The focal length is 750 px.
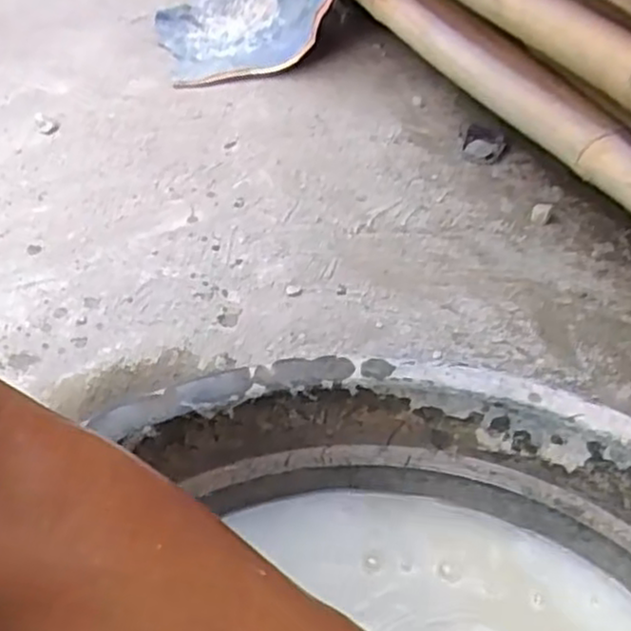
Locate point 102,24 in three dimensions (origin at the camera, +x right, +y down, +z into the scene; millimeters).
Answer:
(-389, -532, 1403)

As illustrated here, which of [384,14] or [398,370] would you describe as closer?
[398,370]

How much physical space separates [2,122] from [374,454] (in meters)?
0.918

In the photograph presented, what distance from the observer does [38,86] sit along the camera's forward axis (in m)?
1.211

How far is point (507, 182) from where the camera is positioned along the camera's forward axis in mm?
1003

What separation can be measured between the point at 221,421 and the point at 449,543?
163 mm

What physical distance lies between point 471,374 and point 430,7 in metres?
0.697

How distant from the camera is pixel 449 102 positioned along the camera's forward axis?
110.8 cm

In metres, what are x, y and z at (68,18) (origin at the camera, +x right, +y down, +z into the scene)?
(-0.461, -0.556, 1.442)

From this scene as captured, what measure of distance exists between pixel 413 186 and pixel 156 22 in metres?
0.662

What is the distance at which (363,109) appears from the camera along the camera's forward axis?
114.5cm

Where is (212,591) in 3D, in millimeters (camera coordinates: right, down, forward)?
(-41, 109, 293)

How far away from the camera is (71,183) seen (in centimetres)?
101.9

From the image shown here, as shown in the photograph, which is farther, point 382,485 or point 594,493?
point 382,485

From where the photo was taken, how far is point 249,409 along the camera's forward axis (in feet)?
1.452

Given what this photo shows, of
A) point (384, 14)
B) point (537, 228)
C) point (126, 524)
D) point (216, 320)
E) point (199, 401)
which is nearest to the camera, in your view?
point (126, 524)

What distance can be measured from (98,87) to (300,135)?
37.4 centimetres

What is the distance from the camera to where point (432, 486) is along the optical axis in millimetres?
476

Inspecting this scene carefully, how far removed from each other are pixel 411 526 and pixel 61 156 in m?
0.820

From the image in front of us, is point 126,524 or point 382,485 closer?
point 126,524

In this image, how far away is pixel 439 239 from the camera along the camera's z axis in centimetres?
91.1

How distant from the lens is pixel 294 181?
0.995 m

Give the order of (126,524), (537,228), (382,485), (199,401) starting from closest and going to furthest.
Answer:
(126,524) → (199,401) → (382,485) → (537,228)
